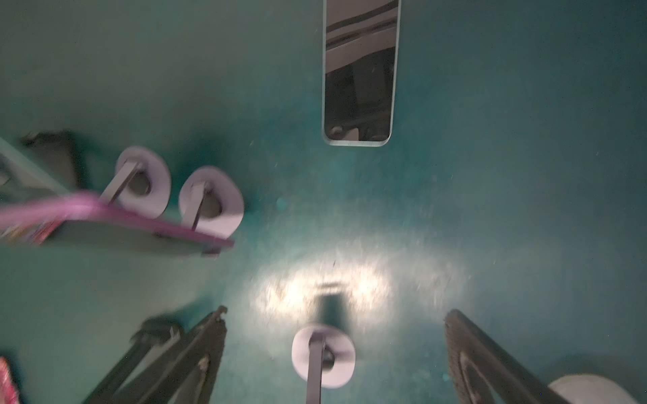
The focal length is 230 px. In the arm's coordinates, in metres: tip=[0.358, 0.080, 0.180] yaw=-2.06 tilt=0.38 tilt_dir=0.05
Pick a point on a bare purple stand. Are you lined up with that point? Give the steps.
Bare purple stand: at (75, 206)
Going straight down, the gripper lands at: (362, 221)
Error right in the image ≈ -0.126 m
Error up in the image ≈ 0.043 m
Image right, in the arm's axes = (cos(yaw), sin(yaw)) = (cos(-2.06), sin(-2.06)) = (-0.470, -0.883)
Image up, in the arm's axes = (-sin(yaw), cos(yaw)) = (0.883, -0.470)
Move = error right · image right + error up · image up = -0.126 · (-0.470, -0.883) + 0.043 · (0.883, -0.470) = (0.097, 0.091) m
Goal = tip + move = (0.358, 0.080) + (0.097, 0.091) = (0.455, 0.171) m
Distance to move = √(0.097² + 0.091²) = 0.133 m
Lined up (within 0.02 m)? 0.133 ≥ 0.02, so no
